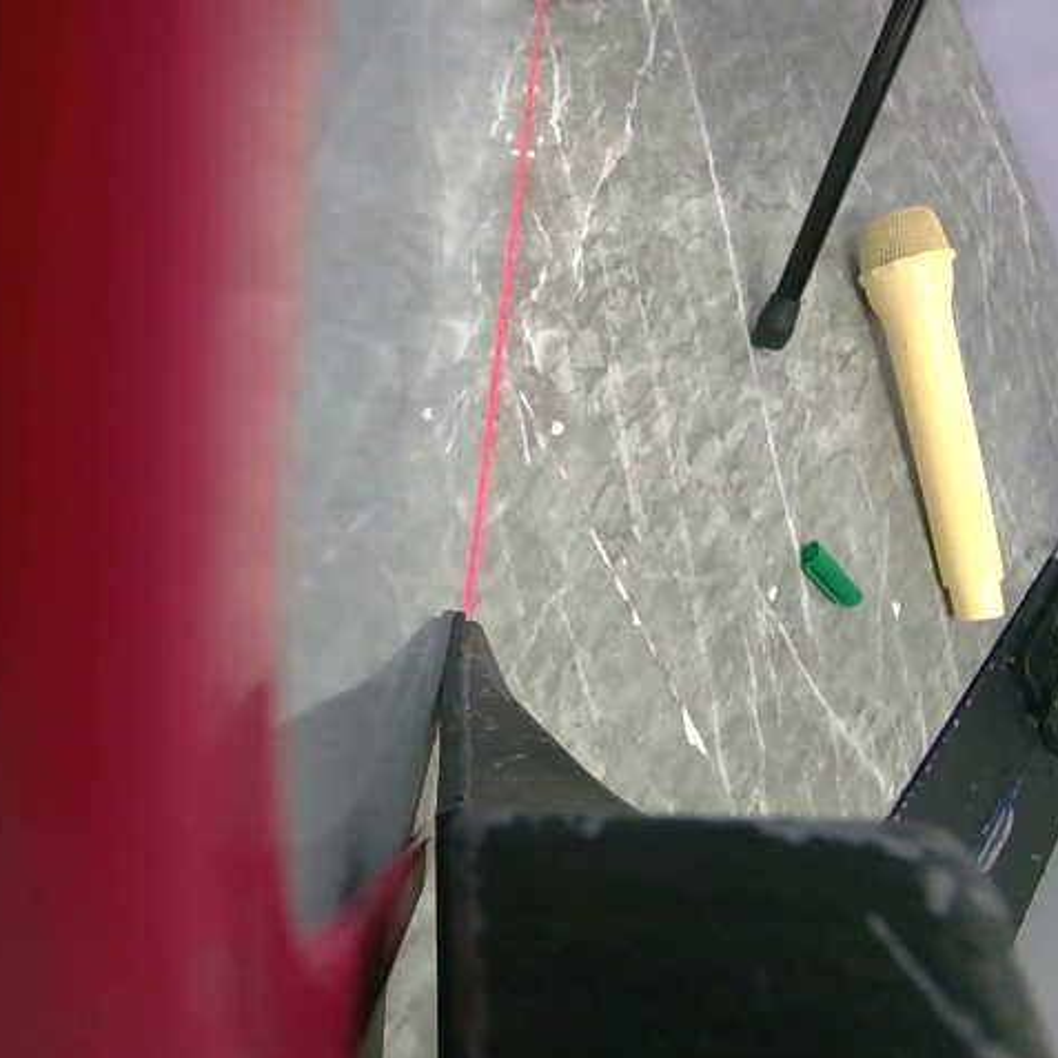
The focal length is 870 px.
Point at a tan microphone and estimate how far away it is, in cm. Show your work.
Location: (903, 253)
Opposite edges: (899, 211), (962, 618)
Apparent size = √((962 - 899)² + (618 - 211)²) = 412 px
Real size ≈ 23.1 cm
Distance = focal length · real size / apparent size = 870 · 23.1 / 412 = 48.8 cm
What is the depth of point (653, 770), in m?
0.349
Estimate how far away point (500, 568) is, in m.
0.323
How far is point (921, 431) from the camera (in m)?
0.486
